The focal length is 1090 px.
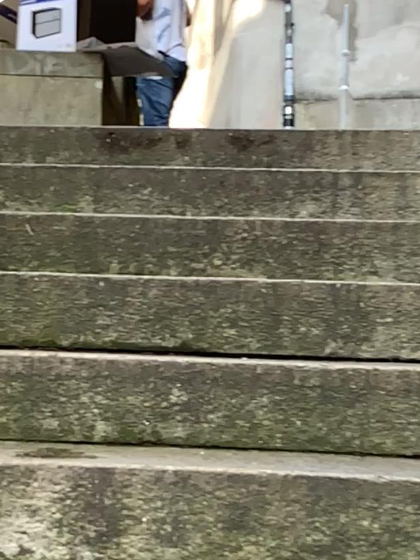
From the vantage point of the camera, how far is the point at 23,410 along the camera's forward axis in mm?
2010

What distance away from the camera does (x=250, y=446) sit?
1.95m

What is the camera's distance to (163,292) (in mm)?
2428

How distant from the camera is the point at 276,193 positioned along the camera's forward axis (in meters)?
2.88

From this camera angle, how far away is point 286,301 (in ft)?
7.85

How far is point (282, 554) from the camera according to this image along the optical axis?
5.44ft

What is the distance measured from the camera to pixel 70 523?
1.68 meters

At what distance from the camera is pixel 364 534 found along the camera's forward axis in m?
1.67

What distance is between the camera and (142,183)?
2.94 metres
